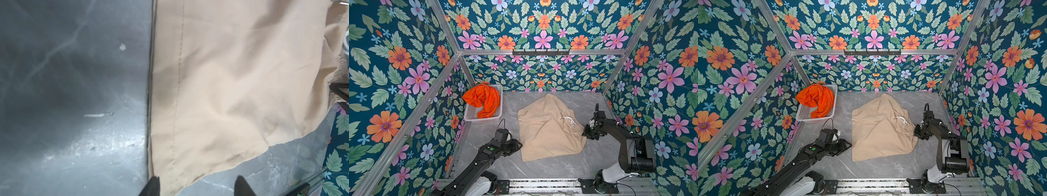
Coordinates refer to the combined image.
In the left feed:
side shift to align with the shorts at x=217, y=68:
right 2 centimetres
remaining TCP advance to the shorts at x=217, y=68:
10 centimetres
